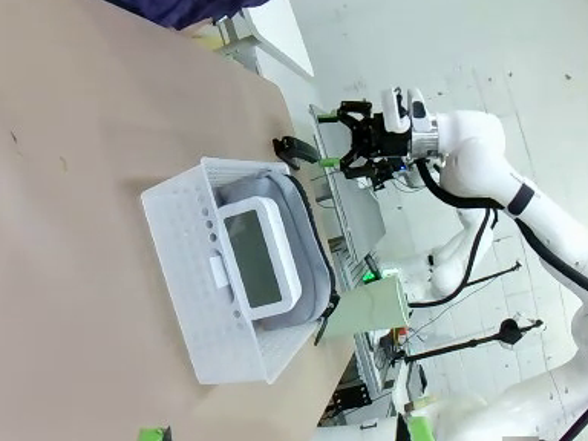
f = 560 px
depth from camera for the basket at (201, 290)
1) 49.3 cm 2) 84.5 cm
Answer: 1
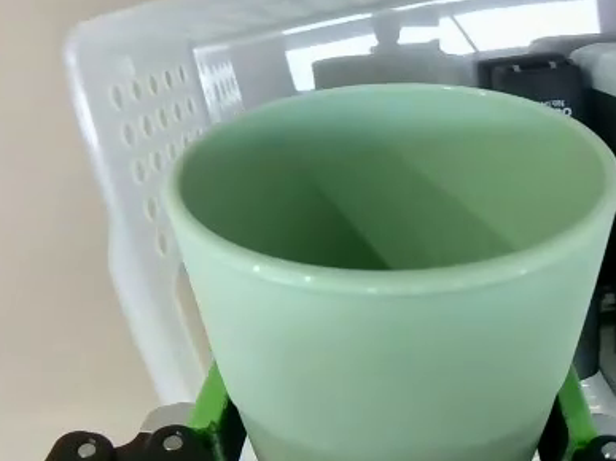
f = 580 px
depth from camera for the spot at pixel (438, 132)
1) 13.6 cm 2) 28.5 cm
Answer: 1
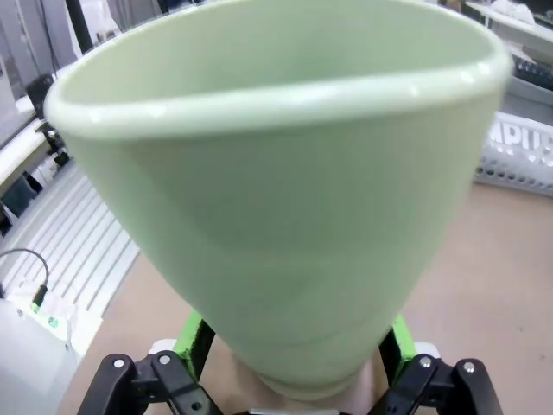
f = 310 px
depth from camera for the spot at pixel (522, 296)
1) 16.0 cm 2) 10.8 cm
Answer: 1
